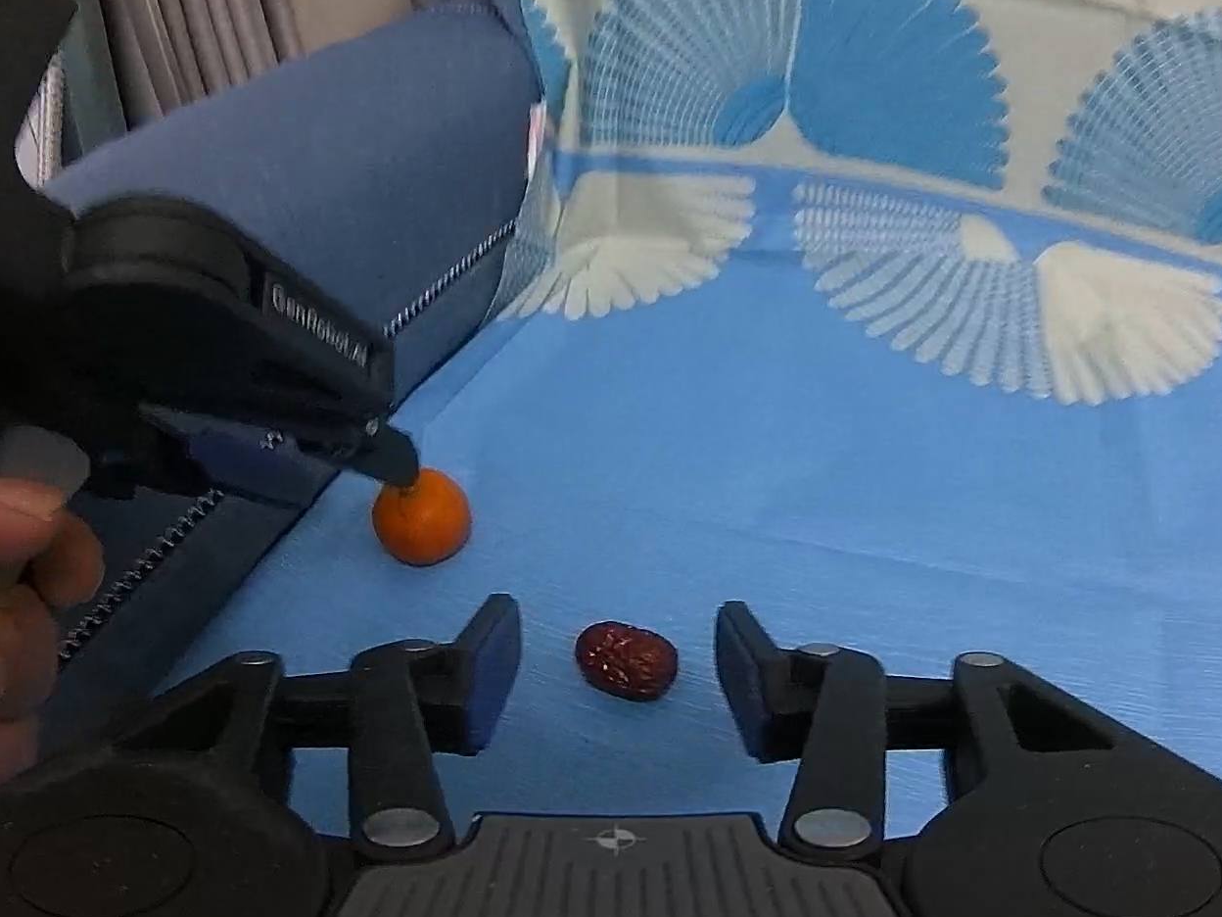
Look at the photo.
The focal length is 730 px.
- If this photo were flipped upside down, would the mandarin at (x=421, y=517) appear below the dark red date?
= yes
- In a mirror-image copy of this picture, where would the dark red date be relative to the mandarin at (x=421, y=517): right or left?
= left
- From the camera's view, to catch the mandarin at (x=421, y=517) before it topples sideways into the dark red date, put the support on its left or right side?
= right
